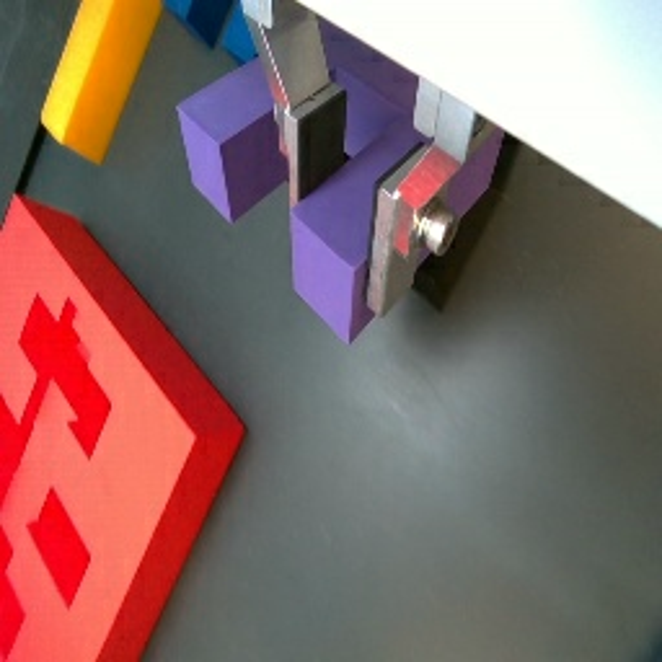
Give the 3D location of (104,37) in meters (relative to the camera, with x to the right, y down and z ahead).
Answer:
(-0.172, -0.175, 0.316)

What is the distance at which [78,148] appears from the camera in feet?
1.107

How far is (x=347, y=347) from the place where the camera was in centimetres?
25.2

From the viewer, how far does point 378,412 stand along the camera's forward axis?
24.2 cm

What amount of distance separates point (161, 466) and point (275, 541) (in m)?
0.081

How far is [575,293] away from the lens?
0.671ft

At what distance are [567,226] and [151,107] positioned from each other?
0.317m

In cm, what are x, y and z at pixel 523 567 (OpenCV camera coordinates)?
(10.3, 9.0, 20.5)

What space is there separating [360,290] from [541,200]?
0.429 ft

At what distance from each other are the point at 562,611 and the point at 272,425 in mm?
177

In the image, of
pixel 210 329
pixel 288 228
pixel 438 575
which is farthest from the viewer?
pixel 210 329

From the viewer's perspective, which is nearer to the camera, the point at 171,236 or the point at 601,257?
the point at 601,257

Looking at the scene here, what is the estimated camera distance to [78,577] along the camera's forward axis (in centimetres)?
28.4

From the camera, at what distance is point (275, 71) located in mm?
129

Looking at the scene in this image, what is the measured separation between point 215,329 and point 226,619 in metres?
0.150

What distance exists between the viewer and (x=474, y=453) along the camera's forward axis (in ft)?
0.718

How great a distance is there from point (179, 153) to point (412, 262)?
9.75 inches

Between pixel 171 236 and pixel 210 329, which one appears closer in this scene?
pixel 210 329

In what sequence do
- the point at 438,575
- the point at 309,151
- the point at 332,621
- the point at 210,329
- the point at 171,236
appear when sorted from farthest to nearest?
1. the point at 171,236
2. the point at 210,329
3. the point at 332,621
4. the point at 438,575
5. the point at 309,151

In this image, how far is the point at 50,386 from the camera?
299mm

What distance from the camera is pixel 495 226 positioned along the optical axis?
222 mm

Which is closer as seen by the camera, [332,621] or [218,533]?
[332,621]

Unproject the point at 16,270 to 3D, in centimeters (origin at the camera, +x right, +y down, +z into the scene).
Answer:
(-23.5, -3.7, 30.8)
